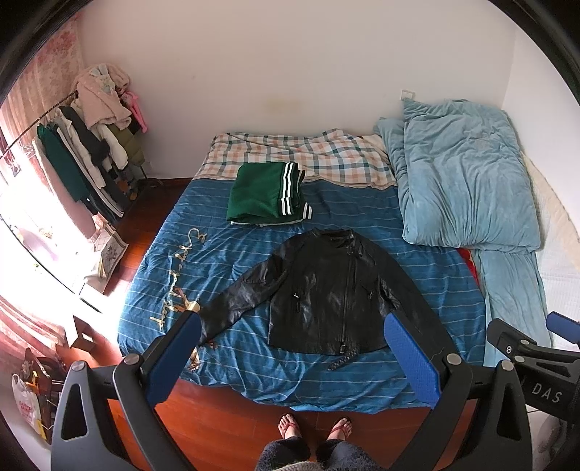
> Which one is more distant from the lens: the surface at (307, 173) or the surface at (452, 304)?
That's the surface at (307, 173).
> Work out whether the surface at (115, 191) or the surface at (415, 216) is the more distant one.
Looks like the surface at (115, 191).
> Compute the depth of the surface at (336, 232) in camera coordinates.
Close to 33.7 in.
